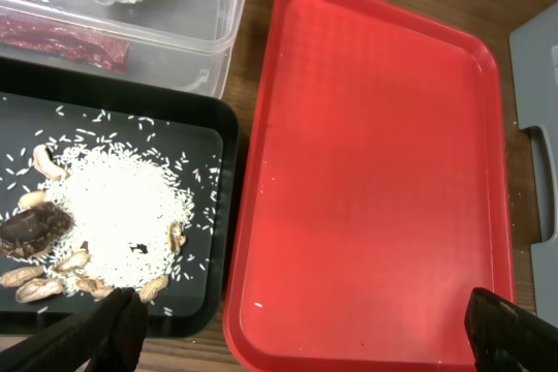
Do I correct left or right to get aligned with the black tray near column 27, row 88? left
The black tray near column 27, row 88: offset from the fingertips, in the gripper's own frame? left 0.221 metres, up 0.027 metres, forward 0.200 metres
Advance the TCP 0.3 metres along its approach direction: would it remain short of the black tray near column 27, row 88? no
